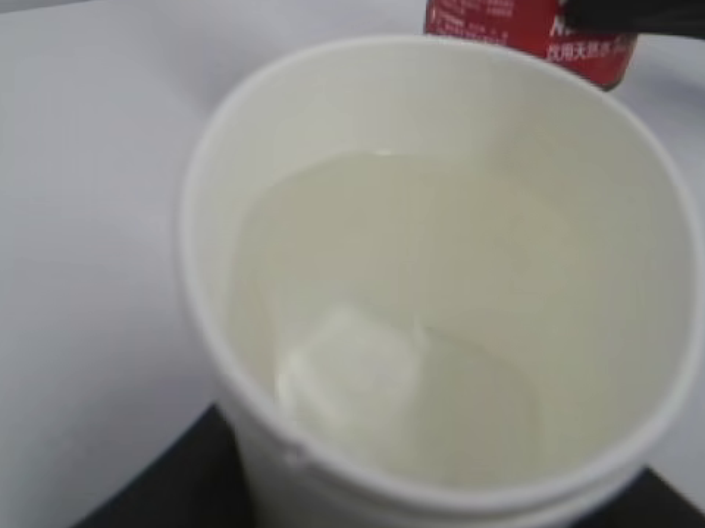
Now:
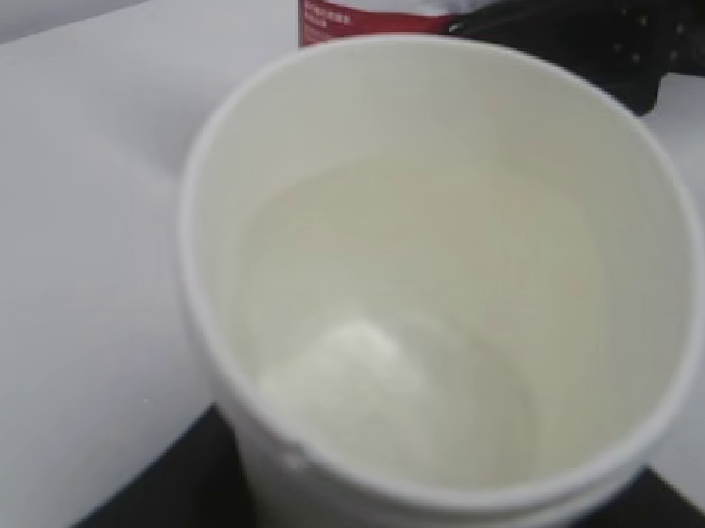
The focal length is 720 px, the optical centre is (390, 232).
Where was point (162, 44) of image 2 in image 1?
[285, 25]
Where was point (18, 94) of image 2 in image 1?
[155, 53]
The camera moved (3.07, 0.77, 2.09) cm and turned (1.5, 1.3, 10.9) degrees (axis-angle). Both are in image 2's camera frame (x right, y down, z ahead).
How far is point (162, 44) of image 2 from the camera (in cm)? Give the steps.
Match in image 1: (285, 25)
Lens distortion: small
With the camera's turn undone = (285, 25) rotated by (-1.5, -1.3, -10.9) degrees = (234, 69)
Disparity in x = 234 - 162 = 72 px
Pixels from centre = 234 - 390 = -156 px
Depth = (focal length × move right - pixels from centre × move ahead) / disparity = (720 × 3.07 - (-156) × 2.09) / 72 = (2210.4 - (-326.04)) / 72 = 2536.44 / 72 = 35.2 cm
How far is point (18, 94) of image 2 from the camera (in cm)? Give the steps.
Match in image 1: (155, 53)
Lens distortion: small
With the camera's turn undone = (155, 53) rotated by (-1.5, -1.3, -10.9) degrees = (110, 121)
Disparity in x = 110 - 18 = 92 px
Pixels from centre = 110 - 390 = -280 px
Depth = (focal length × move right - pixels from centre × move ahead) / disparity = (720 × 3.07 - (-280) × 2.09) / 92 = (2210.4 - (-585.2)) / 92 = 2795.6 / 92 = 30.4 cm
